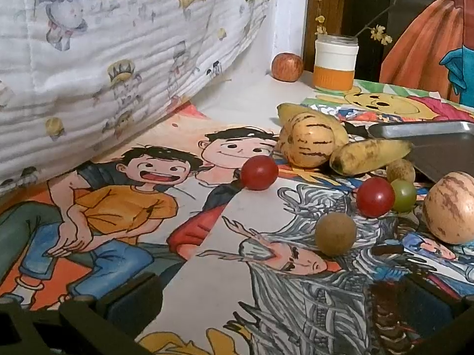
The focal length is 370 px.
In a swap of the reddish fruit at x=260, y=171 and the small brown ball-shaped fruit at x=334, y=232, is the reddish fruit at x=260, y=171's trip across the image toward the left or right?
right

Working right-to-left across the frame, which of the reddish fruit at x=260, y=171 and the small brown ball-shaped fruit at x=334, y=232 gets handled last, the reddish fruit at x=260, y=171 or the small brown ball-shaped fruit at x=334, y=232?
the reddish fruit

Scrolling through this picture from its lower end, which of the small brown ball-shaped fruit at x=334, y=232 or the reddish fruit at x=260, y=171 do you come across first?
the small brown ball-shaped fruit

